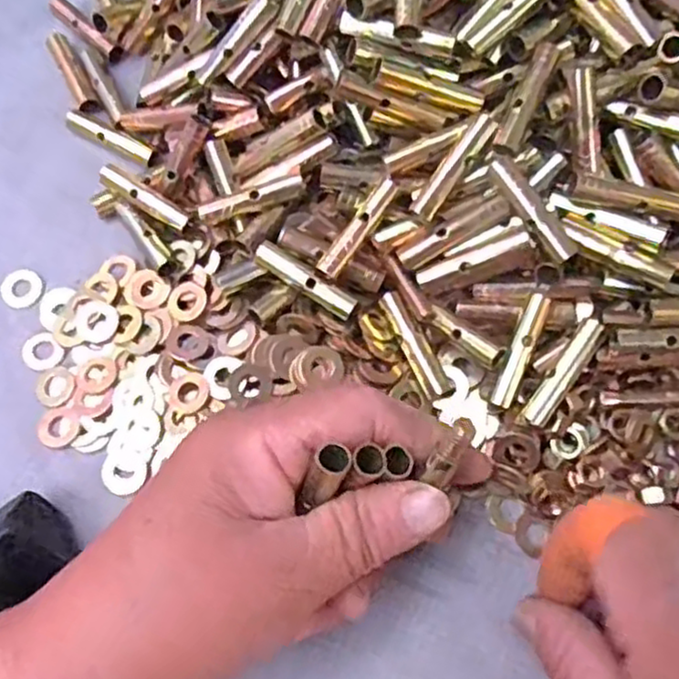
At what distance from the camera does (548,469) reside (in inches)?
10.30

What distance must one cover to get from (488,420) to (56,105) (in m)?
0.237

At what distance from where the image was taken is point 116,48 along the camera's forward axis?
1.107 feet

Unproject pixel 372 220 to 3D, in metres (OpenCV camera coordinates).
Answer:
(0.012, -0.044, 0.269)

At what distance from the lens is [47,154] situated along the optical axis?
12.71 inches

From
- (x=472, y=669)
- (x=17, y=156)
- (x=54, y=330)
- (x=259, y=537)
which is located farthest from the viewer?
(x=17, y=156)

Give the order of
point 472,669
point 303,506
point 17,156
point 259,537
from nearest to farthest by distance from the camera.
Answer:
point 259,537, point 303,506, point 472,669, point 17,156

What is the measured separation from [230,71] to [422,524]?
7.69 inches

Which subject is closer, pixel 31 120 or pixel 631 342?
pixel 631 342

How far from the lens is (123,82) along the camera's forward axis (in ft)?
1.106

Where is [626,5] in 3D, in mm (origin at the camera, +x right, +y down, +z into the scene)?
(104, -121, 261)

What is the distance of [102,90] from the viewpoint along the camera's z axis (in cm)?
32.5

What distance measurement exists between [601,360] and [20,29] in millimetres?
310

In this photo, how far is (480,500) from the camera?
0.879ft

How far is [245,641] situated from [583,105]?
207 millimetres

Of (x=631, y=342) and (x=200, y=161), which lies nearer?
(x=631, y=342)

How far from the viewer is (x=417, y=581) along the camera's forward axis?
259 millimetres

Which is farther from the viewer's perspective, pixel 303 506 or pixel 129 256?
pixel 129 256

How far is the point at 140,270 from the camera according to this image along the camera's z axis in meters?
0.297

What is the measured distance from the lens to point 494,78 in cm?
27.9

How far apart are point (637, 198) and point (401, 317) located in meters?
0.095

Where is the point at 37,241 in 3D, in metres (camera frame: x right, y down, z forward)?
(-0.129, -0.042, 0.309)

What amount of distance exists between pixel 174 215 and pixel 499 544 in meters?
0.184
